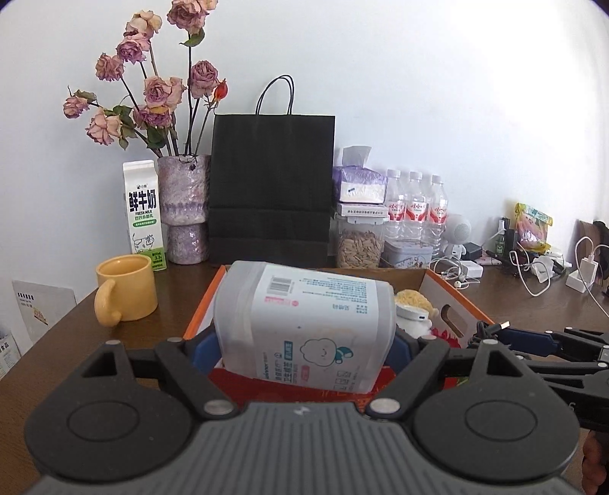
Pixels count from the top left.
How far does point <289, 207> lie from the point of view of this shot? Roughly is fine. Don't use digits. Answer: Twenty-two inches.
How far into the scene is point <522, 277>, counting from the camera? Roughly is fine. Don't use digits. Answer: Twenty-three inches.
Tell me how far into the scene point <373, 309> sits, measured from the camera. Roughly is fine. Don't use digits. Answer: Four inches.
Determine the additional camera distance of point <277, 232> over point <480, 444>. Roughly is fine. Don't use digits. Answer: Twenty-one inches.
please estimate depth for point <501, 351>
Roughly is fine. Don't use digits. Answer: Three inches.
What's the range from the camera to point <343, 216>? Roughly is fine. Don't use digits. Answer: Twenty-two inches.
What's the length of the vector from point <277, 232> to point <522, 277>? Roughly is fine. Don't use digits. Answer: Twenty-six inches.
